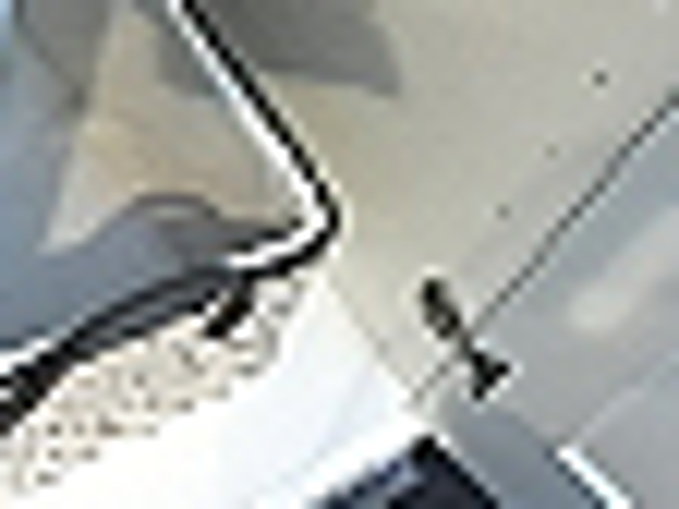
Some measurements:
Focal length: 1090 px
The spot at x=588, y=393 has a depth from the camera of 74 centimetres.
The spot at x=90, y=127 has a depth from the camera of 96 centimetres.
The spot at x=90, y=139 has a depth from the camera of 95 centimetres.
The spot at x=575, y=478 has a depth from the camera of 79 centimetres.
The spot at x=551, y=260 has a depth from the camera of 70 centimetres.
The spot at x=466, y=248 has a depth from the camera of 75 centimetres.
